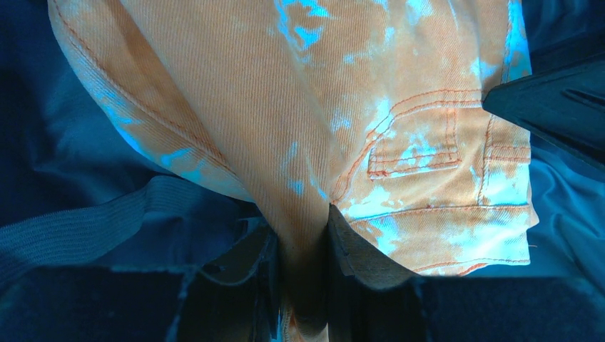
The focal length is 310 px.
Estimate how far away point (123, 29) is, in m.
0.118
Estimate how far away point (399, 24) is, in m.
0.143
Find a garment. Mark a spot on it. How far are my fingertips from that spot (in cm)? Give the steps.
Where the fingertips would meet: at (305, 210), depth ~ 14.9 cm
Garment: at (301, 102), depth ~ 11.5 cm
Forward = object depth - fingertip depth = 11.5 - 14.9 = -3.4 cm
Right of the fingertips ~ -0.1 cm
Down from the fingertips ~ -4.4 cm
Straight-line distance = sqrt(forward**2 + right**2 + down**2) = sqrt((-3.4)**2 + (-0.1)**2 + (-4.4)**2) = 5.6 cm
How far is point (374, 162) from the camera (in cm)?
15.7
